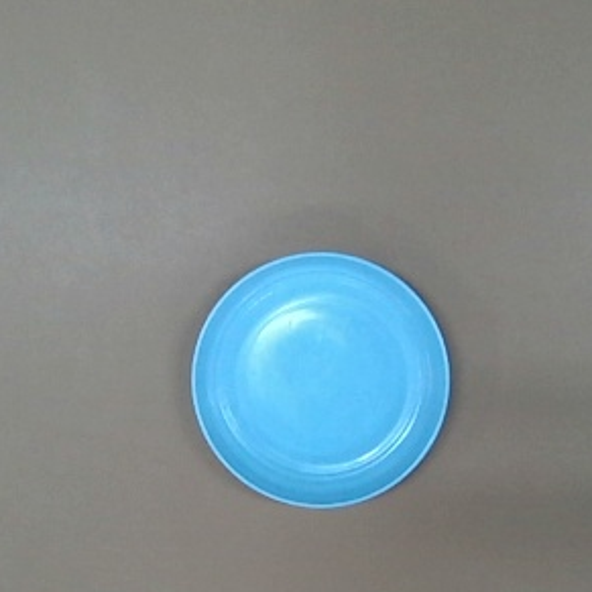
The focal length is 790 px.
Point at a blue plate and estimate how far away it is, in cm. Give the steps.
Location: (322, 381)
Opposite edges: (192, 380), (450, 380)
Size in the image = 450 − 192 = 258 px
Actual size ≈ 20.1 cm
Depth = focal length × actual size / size in the image = 790 × 20.1 / 258 = 61.5 cm
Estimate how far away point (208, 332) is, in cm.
61.4
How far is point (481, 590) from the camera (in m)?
0.654
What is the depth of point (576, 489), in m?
0.638
